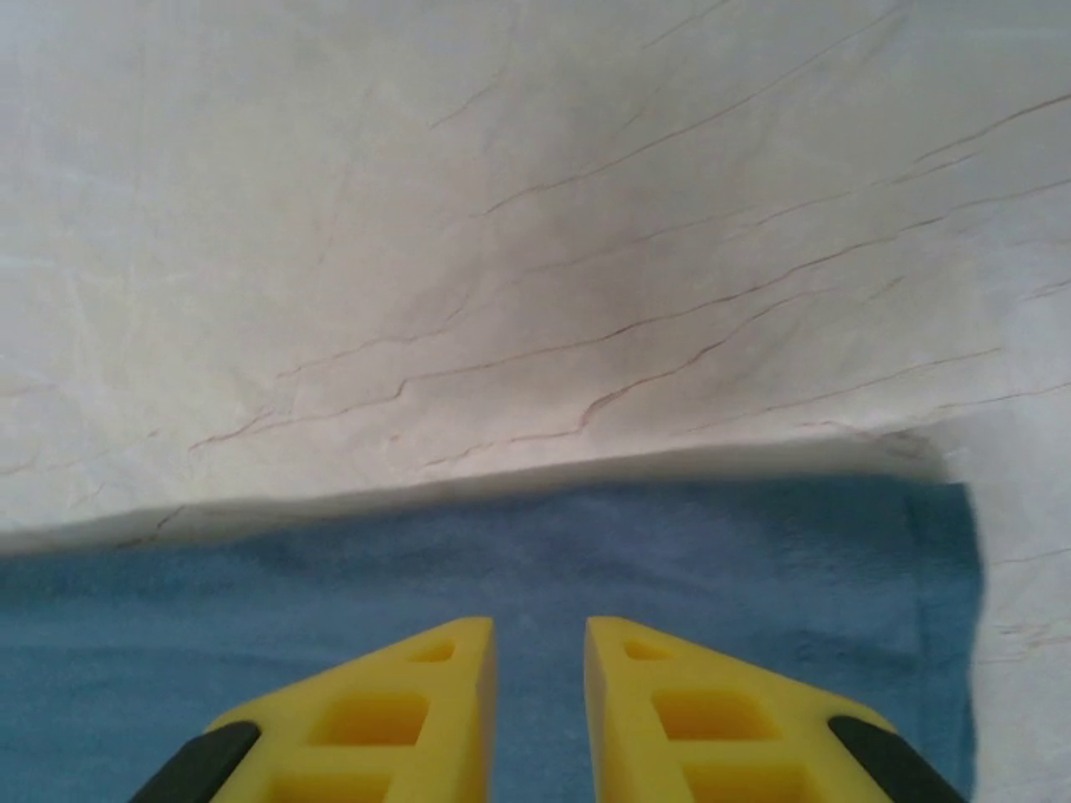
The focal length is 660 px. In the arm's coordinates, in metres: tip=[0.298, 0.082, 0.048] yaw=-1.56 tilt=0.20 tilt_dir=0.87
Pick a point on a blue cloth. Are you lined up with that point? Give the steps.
Blue cloth: at (842, 584)
Going straight down, the gripper lands at: (565, 526)
Offset right in the picture ≈ 0.051 m
Offset up in the picture ≈ -0.007 m
Picture right, in the arm's axes = (cos(yaw), sin(yaw)) = (cos(-1.56), sin(-1.56)) = (0.011, -1.000)
Picture up, in the arm's axes = (-sin(yaw), cos(yaw)) = (1.000, 0.011)
Move = offset right × picture right + offset up × picture up = 0.051 × (0.011, -1.000) + (-0.007) × (1.000, 0.011) = (-0.006, -0.051) m
New position = tip + move = (0.298, 0.082) + (-0.006, -0.051) = (0.292, 0.031) m
Length of the move = √((-0.006)² + (-0.051)²) = 0.051 m
Lined up (within 0.02 m)? 0.051 ≥ 0.02, so no
